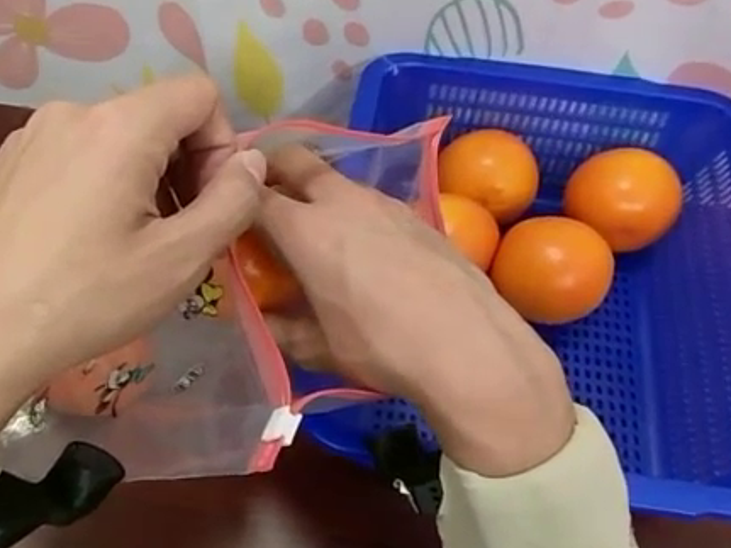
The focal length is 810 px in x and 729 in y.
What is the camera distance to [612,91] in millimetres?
601

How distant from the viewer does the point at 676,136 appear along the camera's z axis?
60.0cm

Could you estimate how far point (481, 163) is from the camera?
57.6 centimetres

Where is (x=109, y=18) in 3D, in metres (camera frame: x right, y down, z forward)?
(-0.186, -0.204, 0.584)

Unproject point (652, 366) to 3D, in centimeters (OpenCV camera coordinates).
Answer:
(18.7, 6.9, 54.8)

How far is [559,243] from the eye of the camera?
0.536m

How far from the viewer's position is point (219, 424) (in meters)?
0.298

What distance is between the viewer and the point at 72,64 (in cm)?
62.9

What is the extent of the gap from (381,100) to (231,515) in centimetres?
32.2

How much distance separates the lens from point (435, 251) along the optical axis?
318 mm

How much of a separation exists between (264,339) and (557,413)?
4.36 inches

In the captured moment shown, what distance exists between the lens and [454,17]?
57.3cm

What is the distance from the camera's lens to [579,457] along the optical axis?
30.2cm

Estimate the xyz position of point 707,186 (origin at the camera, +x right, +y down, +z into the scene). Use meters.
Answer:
(0.229, -0.063, 0.578)
